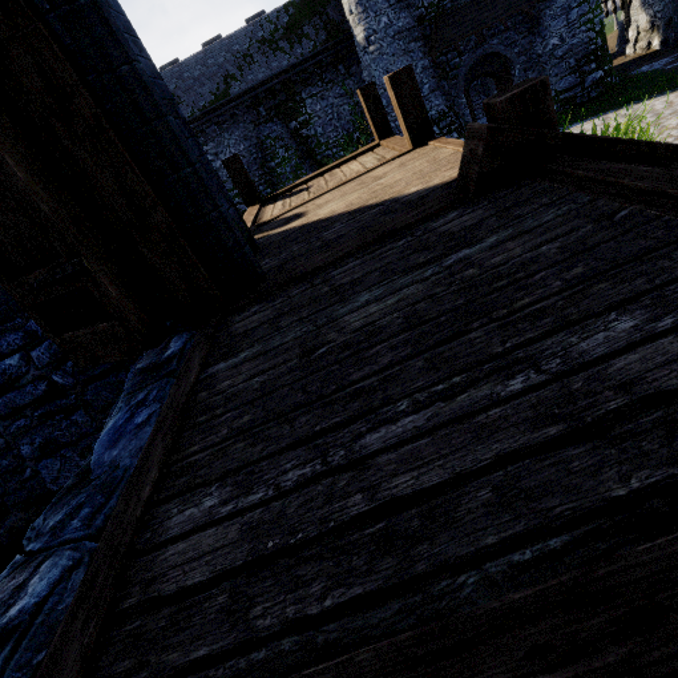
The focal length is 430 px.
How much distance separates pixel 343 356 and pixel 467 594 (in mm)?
1254

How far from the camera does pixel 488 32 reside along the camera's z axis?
20419mm

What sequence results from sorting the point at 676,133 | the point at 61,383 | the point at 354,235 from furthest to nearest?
the point at 676,133, the point at 61,383, the point at 354,235

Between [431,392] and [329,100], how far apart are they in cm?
2638

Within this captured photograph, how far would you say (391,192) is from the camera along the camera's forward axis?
438 cm

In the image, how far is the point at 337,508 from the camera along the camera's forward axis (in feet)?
4.46

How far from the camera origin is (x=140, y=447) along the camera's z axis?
7.77ft

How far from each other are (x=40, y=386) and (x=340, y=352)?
358 cm

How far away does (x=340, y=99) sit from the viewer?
24.0 meters

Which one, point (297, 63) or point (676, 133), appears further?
point (297, 63)

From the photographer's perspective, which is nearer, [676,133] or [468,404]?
[468,404]

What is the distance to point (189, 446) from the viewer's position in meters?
2.06

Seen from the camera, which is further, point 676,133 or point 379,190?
point 676,133

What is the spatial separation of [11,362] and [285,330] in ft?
10.6

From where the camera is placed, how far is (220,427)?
2072 millimetres

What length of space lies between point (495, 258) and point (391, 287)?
597 millimetres

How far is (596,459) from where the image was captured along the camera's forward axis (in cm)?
111

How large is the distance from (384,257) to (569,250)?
1.25 meters

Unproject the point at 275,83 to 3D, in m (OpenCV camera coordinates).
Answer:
(-3.45, -14.10, 23.03)

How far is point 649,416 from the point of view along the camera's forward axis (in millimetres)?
1132

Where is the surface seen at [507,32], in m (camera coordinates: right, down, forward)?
(8.37, -15.23, 20.48)

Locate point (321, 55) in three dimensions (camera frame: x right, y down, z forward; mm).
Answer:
(-948, -15430, 22628)

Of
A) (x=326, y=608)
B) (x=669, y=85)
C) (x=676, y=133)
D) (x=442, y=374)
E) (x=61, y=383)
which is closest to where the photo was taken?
(x=326, y=608)
